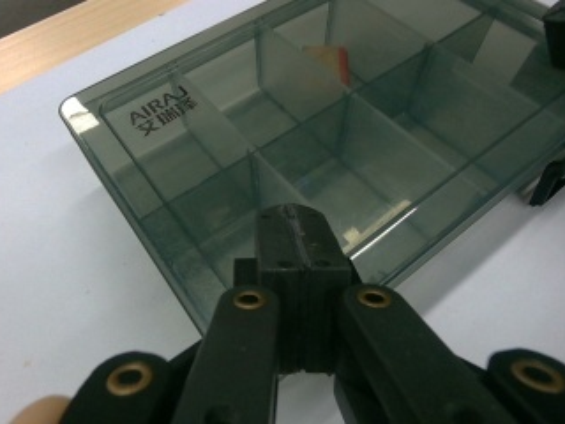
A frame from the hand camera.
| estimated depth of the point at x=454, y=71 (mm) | 173 |
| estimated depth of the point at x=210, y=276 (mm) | 159 |
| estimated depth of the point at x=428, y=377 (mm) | 51 |
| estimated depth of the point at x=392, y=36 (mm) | 189 |
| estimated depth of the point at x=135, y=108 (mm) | 167 |
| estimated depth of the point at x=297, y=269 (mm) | 69 |
